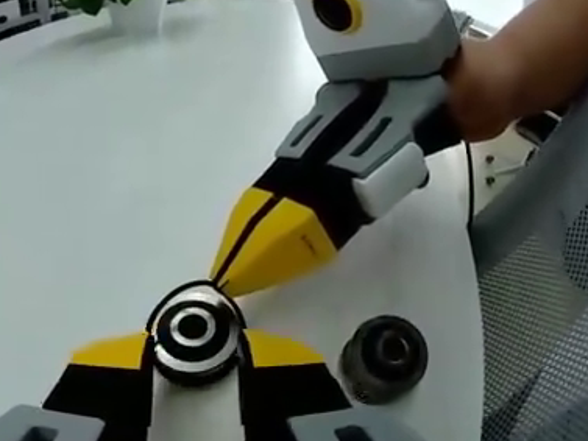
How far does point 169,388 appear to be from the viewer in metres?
0.128

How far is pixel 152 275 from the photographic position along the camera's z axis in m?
0.171

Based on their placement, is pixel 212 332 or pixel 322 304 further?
pixel 322 304

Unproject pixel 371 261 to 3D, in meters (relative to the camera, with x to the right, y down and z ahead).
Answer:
(0.051, 0.026, 0.209)

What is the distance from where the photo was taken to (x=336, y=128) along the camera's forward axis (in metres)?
0.167

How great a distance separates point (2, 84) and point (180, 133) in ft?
1.281

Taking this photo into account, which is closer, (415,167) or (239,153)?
(415,167)

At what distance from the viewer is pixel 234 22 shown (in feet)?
2.443

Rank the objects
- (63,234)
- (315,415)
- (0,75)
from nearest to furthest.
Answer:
(315,415)
(63,234)
(0,75)

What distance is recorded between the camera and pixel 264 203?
0.146m

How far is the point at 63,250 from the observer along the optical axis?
0.166 m

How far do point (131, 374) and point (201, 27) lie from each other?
2.647 feet

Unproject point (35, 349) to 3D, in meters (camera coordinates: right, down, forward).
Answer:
(-0.122, 0.071, 0.119)

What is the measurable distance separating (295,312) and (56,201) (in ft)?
0.599

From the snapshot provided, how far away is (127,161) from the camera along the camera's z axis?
0.794ft

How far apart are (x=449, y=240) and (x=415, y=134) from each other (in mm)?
136

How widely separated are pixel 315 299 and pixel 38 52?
751mm

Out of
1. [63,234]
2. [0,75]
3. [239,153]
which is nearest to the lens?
[63,234]

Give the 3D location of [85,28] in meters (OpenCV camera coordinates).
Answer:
(-0.549, -0.529, 0.659)

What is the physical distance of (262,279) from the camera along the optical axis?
0.436 feet

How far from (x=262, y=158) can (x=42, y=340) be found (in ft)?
0.697

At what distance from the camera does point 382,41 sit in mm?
132

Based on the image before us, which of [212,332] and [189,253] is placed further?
[189,253]
